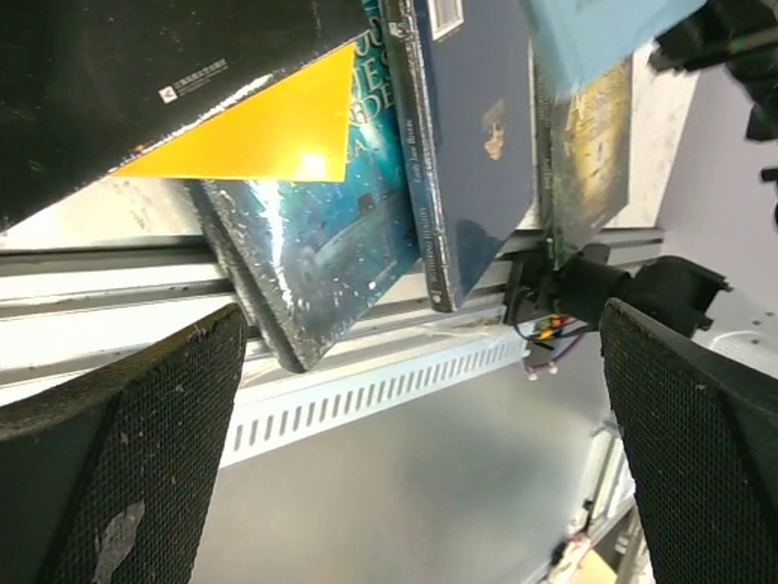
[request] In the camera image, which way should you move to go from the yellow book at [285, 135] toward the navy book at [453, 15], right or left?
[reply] right
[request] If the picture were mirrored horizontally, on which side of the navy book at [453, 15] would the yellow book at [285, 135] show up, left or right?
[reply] right
